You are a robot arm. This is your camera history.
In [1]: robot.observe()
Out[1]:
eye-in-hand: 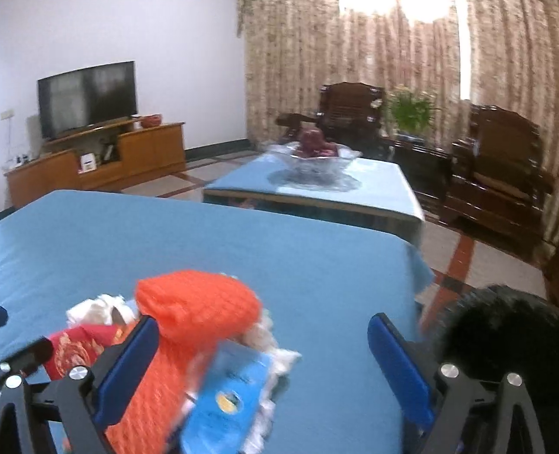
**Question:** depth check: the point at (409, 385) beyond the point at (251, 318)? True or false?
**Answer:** false

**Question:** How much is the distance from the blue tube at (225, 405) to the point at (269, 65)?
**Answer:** Looks like 3.929m.

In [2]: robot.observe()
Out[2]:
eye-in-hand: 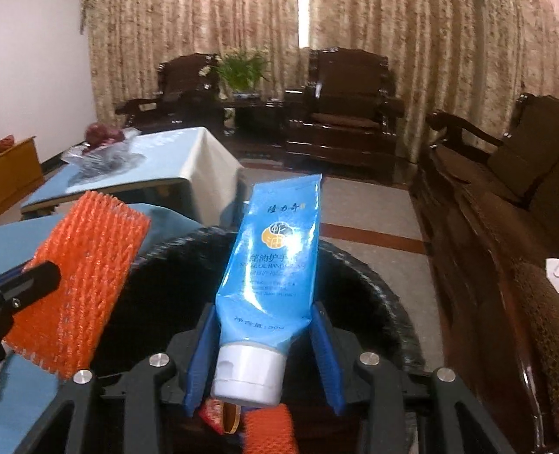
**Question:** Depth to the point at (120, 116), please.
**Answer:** Estimated at 2.966m.

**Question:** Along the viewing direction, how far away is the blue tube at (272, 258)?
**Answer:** I'd say 0.130m.

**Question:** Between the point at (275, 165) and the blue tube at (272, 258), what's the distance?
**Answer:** It comes to 1.948m.

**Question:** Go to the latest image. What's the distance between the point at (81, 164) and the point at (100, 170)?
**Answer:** Around 0.065m.

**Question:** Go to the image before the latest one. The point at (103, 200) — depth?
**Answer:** The camera is 0.648m from the point at (103, 200).

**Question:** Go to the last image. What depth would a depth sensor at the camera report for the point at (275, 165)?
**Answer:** Close to 2.015m.

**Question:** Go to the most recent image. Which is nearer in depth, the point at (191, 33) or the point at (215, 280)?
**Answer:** The point at (215, 280), it seems.

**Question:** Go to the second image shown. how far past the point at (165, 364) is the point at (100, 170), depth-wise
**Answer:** 0.551m farther.

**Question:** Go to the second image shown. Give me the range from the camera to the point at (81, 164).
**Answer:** Maybe 0.579m.

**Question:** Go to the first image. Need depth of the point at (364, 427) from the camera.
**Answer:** It's about 0.164m away.

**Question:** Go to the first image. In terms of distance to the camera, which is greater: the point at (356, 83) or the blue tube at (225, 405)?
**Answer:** The point at (356, 83).

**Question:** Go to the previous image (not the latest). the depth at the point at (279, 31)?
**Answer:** Around 2.915m.

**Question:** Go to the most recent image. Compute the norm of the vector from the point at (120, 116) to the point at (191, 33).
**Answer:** I'd say 1.565m.

